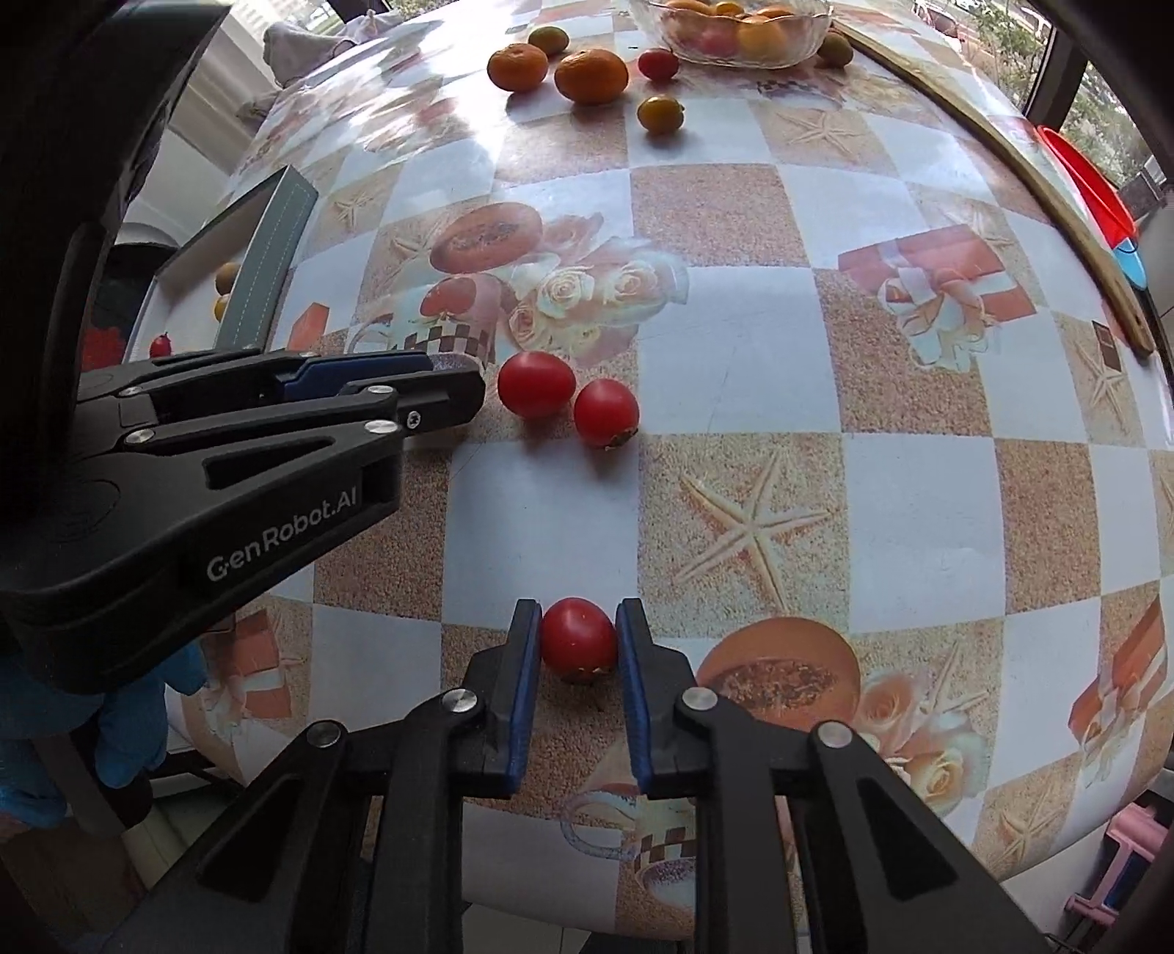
The red tomato at column 536, row 382: how wide (m)?
=> roughly 0.024 m
How far into the scene is the red tomato at column 536, row 382, counting from the camera (m)?
=> 0.129 m or so.
